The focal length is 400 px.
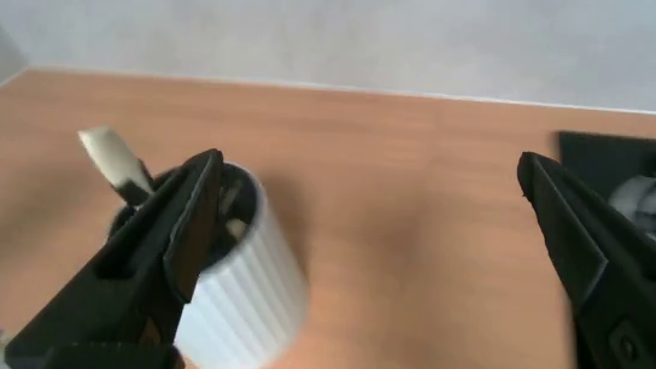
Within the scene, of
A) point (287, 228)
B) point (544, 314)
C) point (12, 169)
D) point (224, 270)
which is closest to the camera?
point (224, 270)

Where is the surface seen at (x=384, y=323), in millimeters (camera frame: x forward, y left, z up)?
(500, -70, -174)

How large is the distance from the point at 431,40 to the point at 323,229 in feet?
1.207

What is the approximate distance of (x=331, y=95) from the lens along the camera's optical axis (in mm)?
794

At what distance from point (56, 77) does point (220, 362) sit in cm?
97.5

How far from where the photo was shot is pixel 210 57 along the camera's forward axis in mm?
857

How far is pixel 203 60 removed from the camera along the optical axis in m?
0.873

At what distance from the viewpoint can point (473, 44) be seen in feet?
2.108

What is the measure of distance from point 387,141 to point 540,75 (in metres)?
0.279

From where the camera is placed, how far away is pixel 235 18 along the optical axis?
0.764 meters

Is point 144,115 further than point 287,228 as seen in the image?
Yes

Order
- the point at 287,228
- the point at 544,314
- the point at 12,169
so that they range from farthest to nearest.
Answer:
1. the point at 12,169
2. the point at 287,228
3. the point at 544,314

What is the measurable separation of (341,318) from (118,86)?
2.675ft

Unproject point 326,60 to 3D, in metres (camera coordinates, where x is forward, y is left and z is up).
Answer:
(0.766, 0.004, 0.241)

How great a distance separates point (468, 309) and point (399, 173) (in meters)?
0.255

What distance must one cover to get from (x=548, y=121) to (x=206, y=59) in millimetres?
693

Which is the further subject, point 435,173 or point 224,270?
point 435,173

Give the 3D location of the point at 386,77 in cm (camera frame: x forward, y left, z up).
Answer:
(74.6, -11.1, 20.3)

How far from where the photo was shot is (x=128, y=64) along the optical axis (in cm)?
96.3

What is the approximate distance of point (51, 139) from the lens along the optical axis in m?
0.912

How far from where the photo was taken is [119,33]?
89.5cm

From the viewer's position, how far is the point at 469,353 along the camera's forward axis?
45.9 cm

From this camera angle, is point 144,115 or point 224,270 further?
point 144,115
